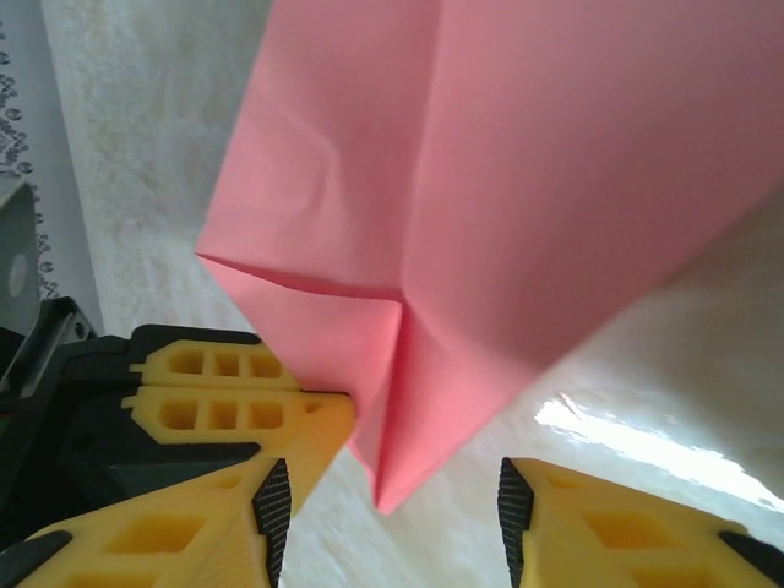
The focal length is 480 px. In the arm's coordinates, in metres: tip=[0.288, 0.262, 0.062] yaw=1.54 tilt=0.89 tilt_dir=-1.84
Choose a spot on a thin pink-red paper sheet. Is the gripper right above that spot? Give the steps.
Thin pink-red paper sheet: pixel (461, 178)
Spot straight below the gripper: (546, 400)
Offset right in the image ≈ -0.030 m
Offset up in the image ≈ 0.056 m
Image right, in the arm's axes = (cos(yaw), sin(yaw)) = (cos(1.54), sin(1.54)) = (0.031, 1.000)
Image up, in the arm's axes = (-sin(yaw), cos(yaw)) = (-1.000, 0.031)
Move = offset right * image right + offset up * image up = -0.030 * (0.031, 1.000) + 0.056 * (-1.000, 0.031) = (-0.057, -0.028) m
New position = tip + move = (0.288, 0.262) + (-0.057, -0.028) = (0.231, 0.234) m
Length of the move = sqrt((-0.057)^2 + (-0.028)^2) = 0.064 m
Lined up (within 0.02 m)? 0.064 >= 0.02, so no
